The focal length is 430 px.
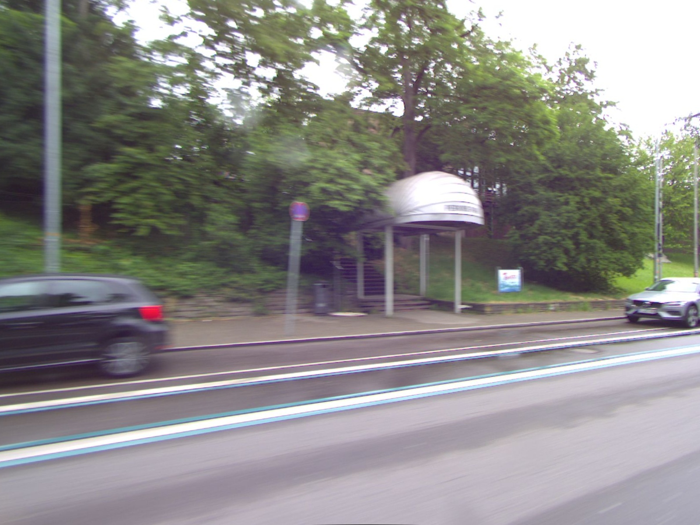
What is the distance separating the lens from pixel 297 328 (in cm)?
1061

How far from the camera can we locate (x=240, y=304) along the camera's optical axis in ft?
42.3

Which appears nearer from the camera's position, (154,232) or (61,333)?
(61,333)

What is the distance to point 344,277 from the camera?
50.2ft

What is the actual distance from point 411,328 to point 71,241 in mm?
9959

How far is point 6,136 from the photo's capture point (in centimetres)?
1265

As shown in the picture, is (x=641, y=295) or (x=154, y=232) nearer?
(x=641, y=295)

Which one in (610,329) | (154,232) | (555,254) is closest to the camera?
(610,329)

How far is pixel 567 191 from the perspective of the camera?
1908cm

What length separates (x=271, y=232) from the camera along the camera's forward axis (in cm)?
1554

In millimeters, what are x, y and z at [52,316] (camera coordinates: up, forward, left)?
(-696, 6001, 4009)

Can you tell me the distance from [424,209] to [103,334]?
8.73 metres

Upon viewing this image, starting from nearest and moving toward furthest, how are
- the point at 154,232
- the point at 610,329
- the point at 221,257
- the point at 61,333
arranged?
1. the point at 61,333
2. the point at 610,329
3. the point at 221,257
4. the point at 154,232

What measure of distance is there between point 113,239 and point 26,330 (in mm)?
7828

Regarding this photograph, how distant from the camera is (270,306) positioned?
43.9ft

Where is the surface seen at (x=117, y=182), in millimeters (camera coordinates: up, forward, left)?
(2224, 12775, 6697)

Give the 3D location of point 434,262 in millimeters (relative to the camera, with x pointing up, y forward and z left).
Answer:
(3, 20525, -4087)

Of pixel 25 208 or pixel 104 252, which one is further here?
pixel 25 208

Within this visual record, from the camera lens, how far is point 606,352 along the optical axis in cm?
806

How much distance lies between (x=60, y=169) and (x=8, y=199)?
12.6ft

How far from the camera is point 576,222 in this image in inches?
708

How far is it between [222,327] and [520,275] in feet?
52.3

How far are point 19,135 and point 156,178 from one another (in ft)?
12.4
